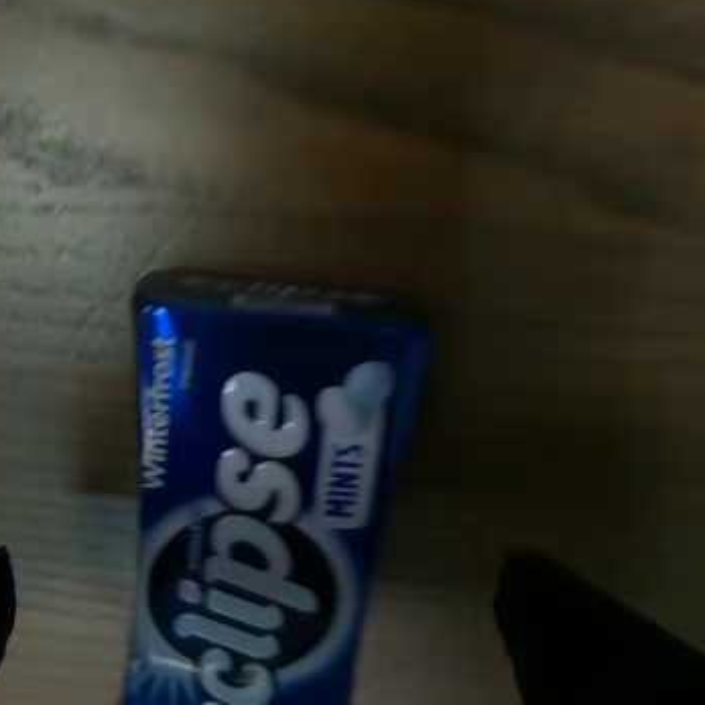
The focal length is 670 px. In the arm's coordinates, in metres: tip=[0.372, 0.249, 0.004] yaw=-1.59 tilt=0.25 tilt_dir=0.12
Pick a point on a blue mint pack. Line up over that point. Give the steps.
Blue mint pack: pixel (277, 480)
Spot straight below the gripper: (264, 549)
Error right in the picture ≈ 0.002 m
Error up in the picture ≈ 0.017 m
Picture right, in the arm's axes = (cos(yaw), sin(yaw)) = (cos(-1.59), sin(-1.59)) = (-0.019, -1.000)
Picture up, in the arm's axes = (-sin(yaw), cos(yaw)) = (1.000, -0.019)
Move = error right · picture right + error up · picture up = 0.002 · (-0.019, -1.000) + 0.017 · (1.000, -0.019) = (0.017, -0.002) m
Target = tip + move = (0.372, 0.249) + (0.017, -0.002) = (0.389, 0.247) m
Distance to move = √(0.017² + (-0.002)²) = 0.017 m
Lined up before the move (within 0.02 m)? 0.017 < 0.02, so yes
